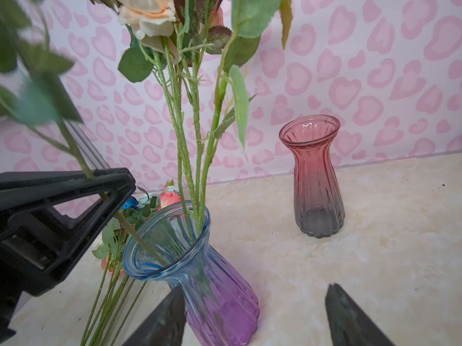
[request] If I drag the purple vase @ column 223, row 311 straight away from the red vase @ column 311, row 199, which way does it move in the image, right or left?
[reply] left
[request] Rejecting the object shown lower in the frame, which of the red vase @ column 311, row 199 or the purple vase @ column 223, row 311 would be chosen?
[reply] the red vase
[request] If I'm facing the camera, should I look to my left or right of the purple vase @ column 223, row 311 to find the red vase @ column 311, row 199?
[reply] left
